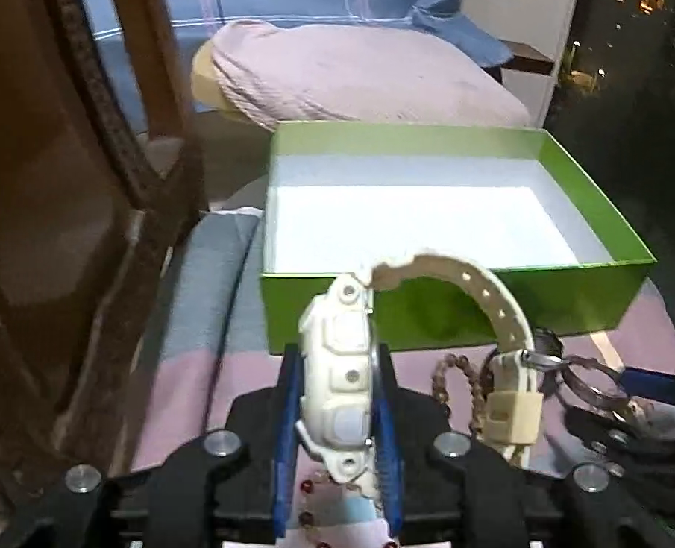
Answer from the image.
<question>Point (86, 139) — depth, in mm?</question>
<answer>228 mm</answer>
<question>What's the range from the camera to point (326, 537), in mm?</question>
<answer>222 mm</answer>
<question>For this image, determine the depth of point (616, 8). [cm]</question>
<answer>84.9 cm</answer>
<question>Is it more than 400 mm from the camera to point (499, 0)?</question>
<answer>yes</answer>
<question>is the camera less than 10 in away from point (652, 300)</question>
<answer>no</answer>
